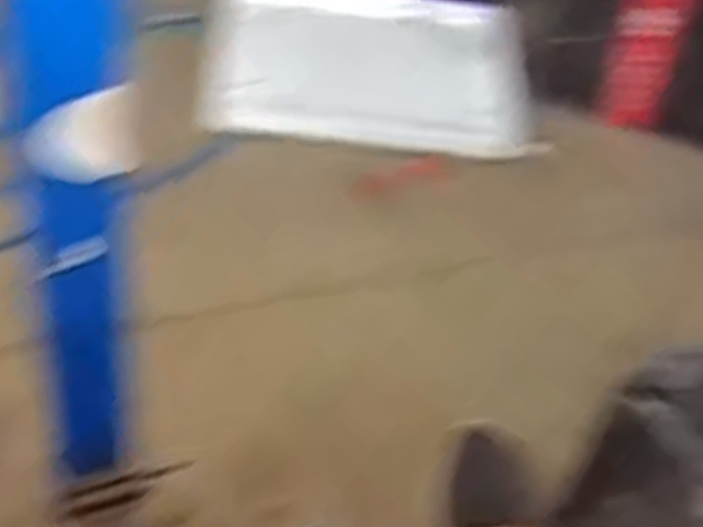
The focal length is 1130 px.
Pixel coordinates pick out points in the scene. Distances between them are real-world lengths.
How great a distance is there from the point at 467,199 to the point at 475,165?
0.134ft

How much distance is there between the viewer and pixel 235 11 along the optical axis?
52.50 inches

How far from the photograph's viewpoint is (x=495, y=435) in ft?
3.383

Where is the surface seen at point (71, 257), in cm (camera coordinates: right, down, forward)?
(-16.7, -0.3, 66.6)

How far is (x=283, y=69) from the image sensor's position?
1.354 m

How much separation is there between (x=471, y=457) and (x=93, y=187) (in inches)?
20.47

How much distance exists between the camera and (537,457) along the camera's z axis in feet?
3.376

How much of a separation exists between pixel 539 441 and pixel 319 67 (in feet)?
1.799

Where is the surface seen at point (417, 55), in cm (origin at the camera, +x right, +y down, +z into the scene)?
(7.7, -24.2, 130.3)

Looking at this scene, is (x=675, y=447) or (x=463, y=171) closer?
(x=675, y=447)

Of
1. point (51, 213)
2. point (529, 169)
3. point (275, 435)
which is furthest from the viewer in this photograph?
point (529, 169)

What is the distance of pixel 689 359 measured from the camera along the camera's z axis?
89.0 cm

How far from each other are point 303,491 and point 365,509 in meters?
0.056

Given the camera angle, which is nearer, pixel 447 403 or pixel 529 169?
pixel 447 403

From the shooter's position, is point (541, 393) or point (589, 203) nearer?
point (541, 393)

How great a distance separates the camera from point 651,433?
812mm

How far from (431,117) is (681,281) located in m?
0.347

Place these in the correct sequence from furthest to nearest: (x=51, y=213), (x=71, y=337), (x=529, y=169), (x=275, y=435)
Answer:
(x=529, y=169) > (x=275, y=435) > (x=71, y=337) > (x=51, y=213)

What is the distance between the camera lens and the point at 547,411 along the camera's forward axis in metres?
1.030

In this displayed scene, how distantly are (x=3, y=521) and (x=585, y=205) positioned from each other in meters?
0.746

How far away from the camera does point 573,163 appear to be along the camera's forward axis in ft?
4.274

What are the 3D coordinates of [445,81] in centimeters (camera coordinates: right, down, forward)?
(10.9, -21.1, 130.0)

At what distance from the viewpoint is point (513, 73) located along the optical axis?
125.6 cm
